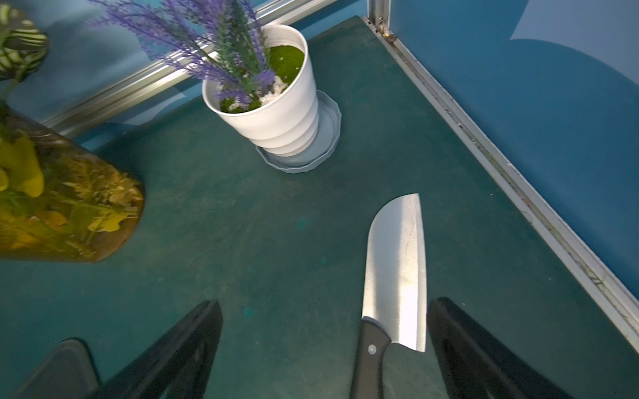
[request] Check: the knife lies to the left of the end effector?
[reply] no
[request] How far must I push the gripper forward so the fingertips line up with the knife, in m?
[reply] 0.104
